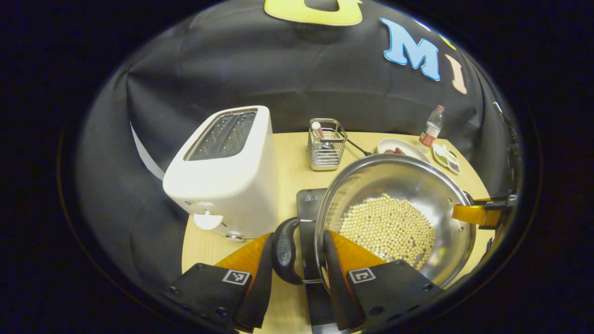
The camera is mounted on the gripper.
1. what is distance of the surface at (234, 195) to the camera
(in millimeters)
Its depth is about 129 millimeters.
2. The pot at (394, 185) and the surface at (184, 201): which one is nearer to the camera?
The surface at (184, 201) is nearer the lens.
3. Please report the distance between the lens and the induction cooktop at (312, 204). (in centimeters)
That's 24.7 centimeters.
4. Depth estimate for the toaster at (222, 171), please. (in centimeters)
That's 13.6 centimeters.
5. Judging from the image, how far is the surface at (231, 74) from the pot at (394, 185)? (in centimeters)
Around 49.8 centimeters, point to point.
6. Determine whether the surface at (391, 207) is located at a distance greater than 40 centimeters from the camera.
No
